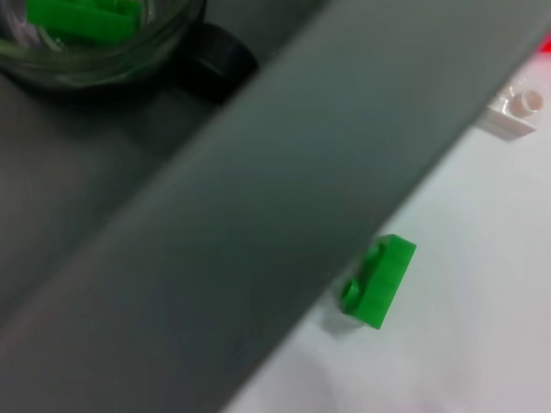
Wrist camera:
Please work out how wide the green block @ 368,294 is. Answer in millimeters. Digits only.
15
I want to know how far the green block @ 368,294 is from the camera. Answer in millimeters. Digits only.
176
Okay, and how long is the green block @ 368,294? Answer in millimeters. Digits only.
31
